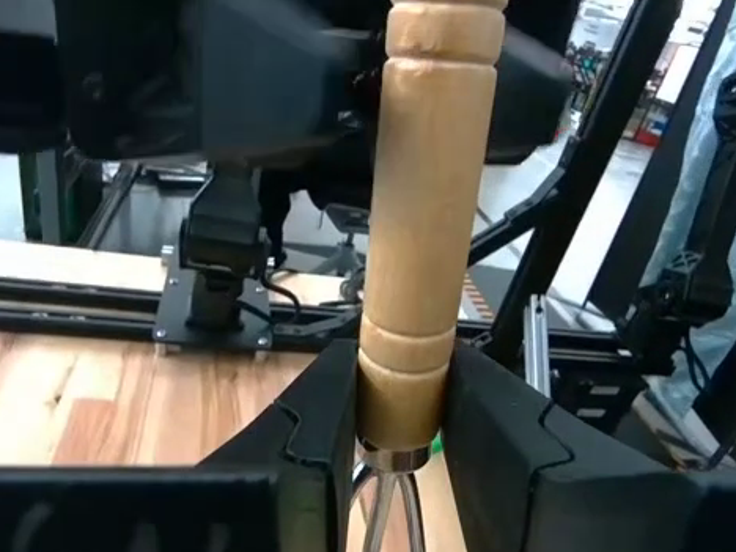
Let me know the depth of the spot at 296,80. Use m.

0.077m

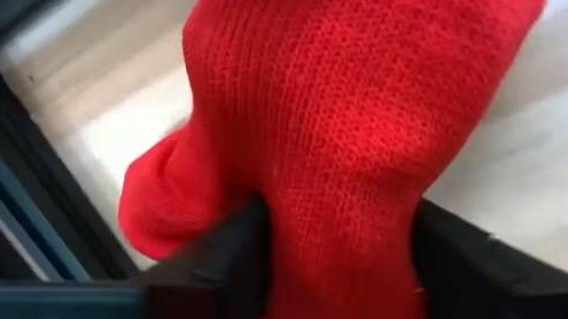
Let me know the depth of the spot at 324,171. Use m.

0.076m

